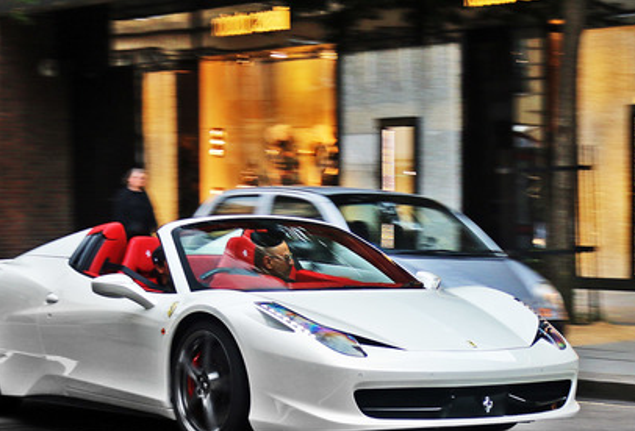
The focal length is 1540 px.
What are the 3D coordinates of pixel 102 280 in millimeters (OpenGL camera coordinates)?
(-1105, -333, -7875)

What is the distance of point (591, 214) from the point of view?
18.4 meters

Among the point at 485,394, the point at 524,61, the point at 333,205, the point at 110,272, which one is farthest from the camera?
the point at 524,61

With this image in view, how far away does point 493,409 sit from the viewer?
723cm

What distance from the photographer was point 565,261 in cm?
1396

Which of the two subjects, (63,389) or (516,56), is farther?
(516,56)

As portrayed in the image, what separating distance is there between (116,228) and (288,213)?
3.58 meters

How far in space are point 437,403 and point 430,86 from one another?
13.2 meters

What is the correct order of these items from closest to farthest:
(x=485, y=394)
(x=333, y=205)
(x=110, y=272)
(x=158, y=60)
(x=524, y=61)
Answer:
(x=485, y=394) → (x=110, y=272) → (x=333, y=205) → (x=524, y=61) → (x=158, y=60)

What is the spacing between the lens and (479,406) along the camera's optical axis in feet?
23.6

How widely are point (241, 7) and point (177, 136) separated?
264 cm

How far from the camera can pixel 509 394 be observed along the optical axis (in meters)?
7.28

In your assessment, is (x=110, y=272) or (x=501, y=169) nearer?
(x=110, y=272)

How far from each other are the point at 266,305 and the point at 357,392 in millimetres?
670

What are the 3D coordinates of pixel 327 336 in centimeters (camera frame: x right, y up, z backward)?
(5, -56, -707)

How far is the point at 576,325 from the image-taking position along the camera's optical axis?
47.1 ft

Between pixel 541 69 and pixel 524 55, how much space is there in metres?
0.27

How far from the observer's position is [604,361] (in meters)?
11.4

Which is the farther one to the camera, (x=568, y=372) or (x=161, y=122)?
(x=161, y=122)

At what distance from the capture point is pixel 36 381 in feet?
28.3

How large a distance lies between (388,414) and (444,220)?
541 cm

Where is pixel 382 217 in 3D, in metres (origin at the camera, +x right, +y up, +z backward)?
(0.51, -0.02, -12.06)

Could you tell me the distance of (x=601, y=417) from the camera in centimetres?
911
